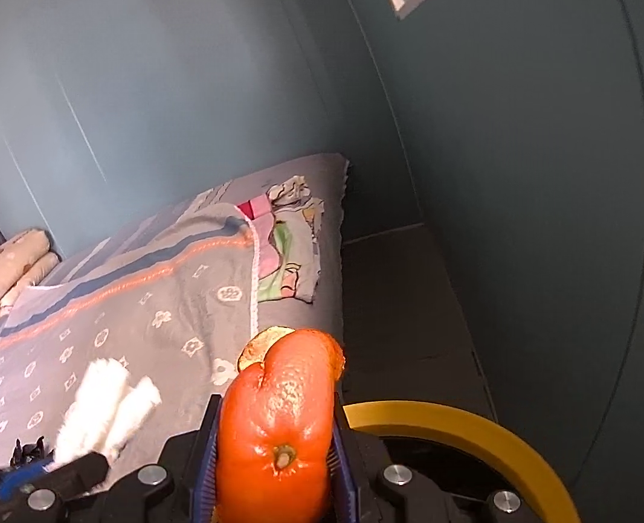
Would you say the point at <309, 62> lies more than 0.77 m from where the camera is? Answer in JSON. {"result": true}
is the orange peel @ <276, 438> nearer to camera compared to the point at <62, 483>
Answer in JSON. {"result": true}
Roughly how much farther back than the point at <525, 417> is the point at <334, 210>? (in m) Answer in JSON. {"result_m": 0.60}
Which of the point at <396, 194> or the point at <269, 73> is the shorter distance from the camera? Answer in JSON. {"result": "point at <269, 73>"}
